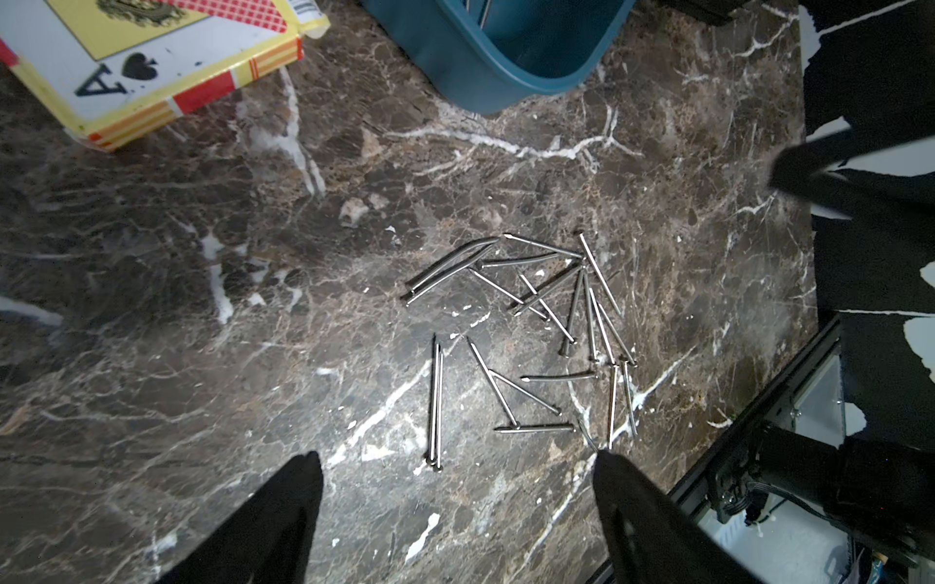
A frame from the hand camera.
The distance separating the storage box near (486,66) from the fingertips is 0.151m.
The horizontal offset in the image from the tool tip to the nails near (556,319) is 0.073m right.
To face the card box near (151,66) head-on, the hand should translate 0.117m left and 0.101m up.
